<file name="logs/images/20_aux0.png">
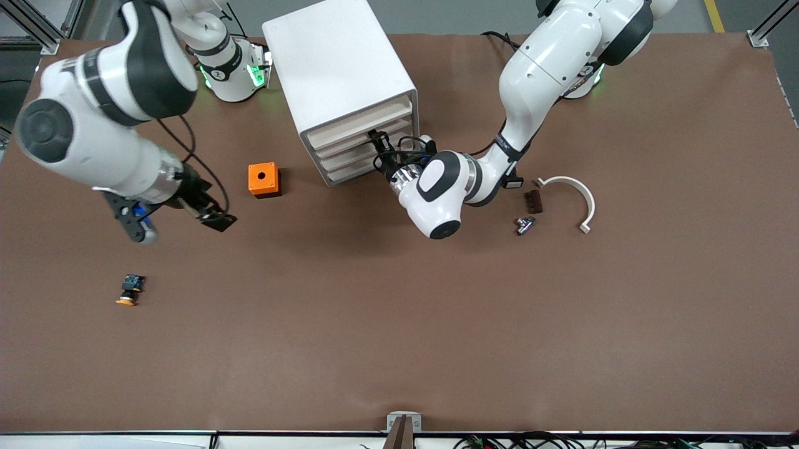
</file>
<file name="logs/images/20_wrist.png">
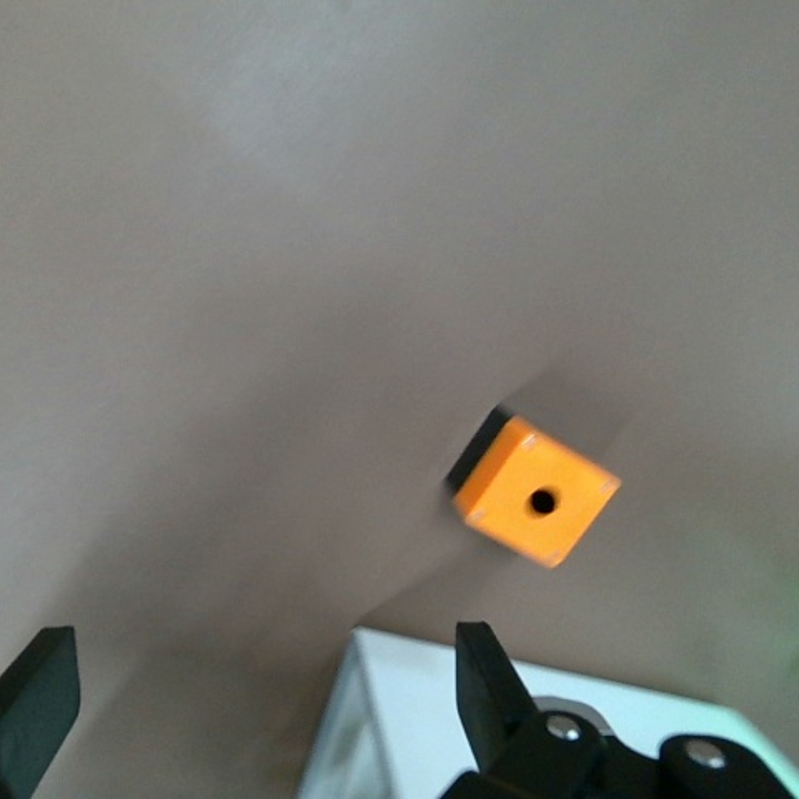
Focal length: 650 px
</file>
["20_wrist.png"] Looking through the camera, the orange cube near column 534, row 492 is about 44.2cm away.
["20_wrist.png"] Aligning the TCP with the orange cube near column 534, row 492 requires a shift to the right.
